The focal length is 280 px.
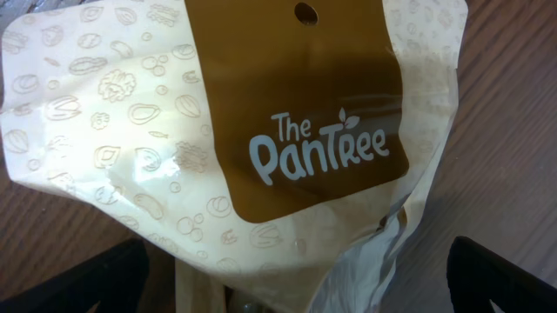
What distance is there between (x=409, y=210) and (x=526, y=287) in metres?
0.077

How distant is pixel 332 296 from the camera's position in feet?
0.360

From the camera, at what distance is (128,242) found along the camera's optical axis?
8.8cm

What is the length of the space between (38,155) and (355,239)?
0.264 ft

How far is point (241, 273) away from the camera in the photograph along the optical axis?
72 mm

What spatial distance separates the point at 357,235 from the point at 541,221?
0.194 m

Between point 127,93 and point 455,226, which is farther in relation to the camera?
point 455,226

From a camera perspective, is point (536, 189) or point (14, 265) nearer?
point (14, 265)

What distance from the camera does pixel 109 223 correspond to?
0.341 ft

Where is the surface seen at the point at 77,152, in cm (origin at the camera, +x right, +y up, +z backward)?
(-4.5, 0.1, -6.2)

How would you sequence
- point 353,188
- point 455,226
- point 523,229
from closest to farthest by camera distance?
point 353,188 → point 455,226 → point 523,229

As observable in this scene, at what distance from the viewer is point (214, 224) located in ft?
0.222

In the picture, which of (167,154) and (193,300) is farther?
(193,300)

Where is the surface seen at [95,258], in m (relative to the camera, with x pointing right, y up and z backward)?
(-0.050, -0.028, -0.076)

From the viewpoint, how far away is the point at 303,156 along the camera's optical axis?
81mm

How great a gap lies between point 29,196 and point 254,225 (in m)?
0.080

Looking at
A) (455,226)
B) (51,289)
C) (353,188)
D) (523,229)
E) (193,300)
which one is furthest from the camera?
(523,229)

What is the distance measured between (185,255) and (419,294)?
0.559 ft

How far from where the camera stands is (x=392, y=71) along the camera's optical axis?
0.100 meters

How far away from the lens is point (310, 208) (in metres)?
0.076

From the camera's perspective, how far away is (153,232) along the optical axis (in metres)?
0.066

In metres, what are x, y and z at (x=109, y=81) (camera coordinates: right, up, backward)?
(-0.040, 0.018, -0.066)

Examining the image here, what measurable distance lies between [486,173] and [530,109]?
40 mm
